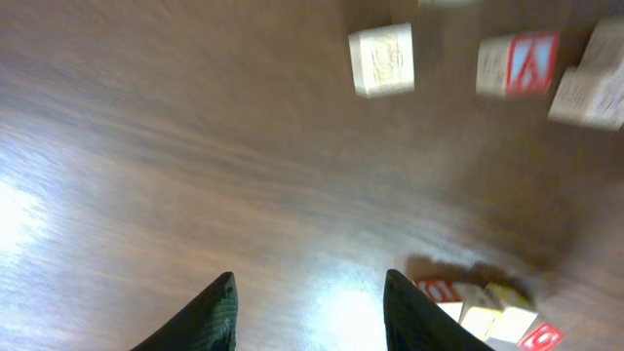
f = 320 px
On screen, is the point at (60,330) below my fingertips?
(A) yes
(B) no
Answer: (A)
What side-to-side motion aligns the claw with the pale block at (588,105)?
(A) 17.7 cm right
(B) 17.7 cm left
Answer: (A)
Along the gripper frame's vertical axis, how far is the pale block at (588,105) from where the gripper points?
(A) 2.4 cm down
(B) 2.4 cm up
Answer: (B)
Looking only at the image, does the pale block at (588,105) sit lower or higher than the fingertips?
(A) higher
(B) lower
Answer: (A)
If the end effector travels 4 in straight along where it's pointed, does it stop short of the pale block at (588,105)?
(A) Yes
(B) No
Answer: (A)
